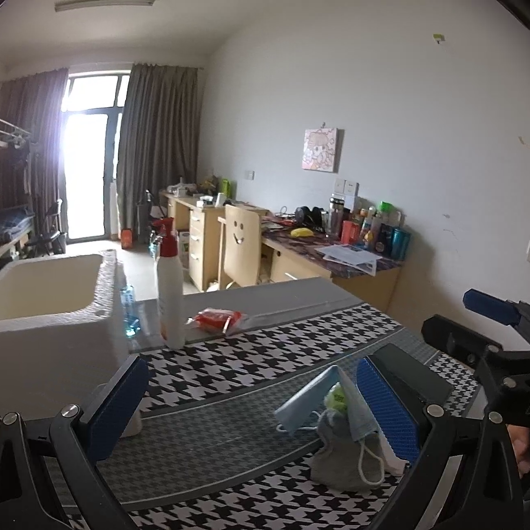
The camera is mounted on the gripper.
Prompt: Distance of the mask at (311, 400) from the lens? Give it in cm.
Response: 24.9 cm

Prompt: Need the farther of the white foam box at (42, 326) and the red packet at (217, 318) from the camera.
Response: the red packet

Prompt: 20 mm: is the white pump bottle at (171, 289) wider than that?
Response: yep

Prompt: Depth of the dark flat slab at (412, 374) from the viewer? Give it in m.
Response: 0.336 m

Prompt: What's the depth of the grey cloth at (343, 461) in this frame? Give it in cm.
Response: 20.8 cm

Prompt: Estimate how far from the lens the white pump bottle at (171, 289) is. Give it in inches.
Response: 13.2 in

